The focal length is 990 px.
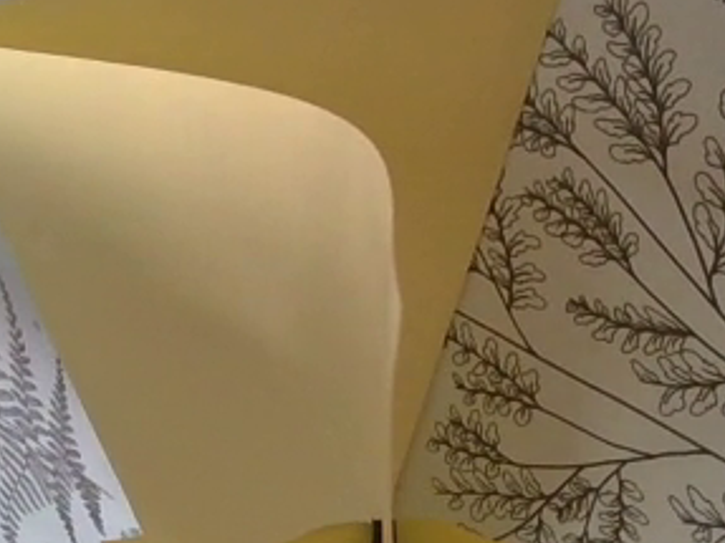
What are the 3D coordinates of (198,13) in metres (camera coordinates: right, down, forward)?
(-0.019, -0.029, 0.111)

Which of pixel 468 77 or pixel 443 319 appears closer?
pixel 468 77

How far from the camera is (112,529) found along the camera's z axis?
0.26 metres

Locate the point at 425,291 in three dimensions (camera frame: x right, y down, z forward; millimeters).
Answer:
(9, 3, 136)

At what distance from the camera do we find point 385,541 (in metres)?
0.09

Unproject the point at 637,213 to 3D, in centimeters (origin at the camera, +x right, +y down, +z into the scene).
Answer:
(3.5, -0.7, 12.4)

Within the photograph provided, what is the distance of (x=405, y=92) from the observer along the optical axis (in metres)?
0.11

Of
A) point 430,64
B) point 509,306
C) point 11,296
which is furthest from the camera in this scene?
point 11,296

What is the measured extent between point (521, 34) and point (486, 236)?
3.2 cm

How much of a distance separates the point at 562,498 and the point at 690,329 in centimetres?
3.8

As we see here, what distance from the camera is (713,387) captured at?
4.95 inches

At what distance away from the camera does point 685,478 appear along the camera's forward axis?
13.3 centimetres

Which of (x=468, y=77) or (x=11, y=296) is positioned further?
(x=11, y=296)

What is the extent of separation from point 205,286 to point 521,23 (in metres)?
0.05

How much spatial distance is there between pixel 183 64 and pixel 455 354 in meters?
0.07

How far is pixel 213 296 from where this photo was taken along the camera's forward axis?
0.438 feet

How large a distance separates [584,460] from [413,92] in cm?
6.2

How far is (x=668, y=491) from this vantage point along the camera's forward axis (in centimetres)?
13.6

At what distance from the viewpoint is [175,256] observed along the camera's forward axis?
13.1 cm

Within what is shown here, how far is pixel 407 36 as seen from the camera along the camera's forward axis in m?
0.11

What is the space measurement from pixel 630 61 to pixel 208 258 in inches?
2.31

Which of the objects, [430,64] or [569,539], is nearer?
[430,64]

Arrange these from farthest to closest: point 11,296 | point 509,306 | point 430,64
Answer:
point 11,296 > point 509,306 > point 430,64
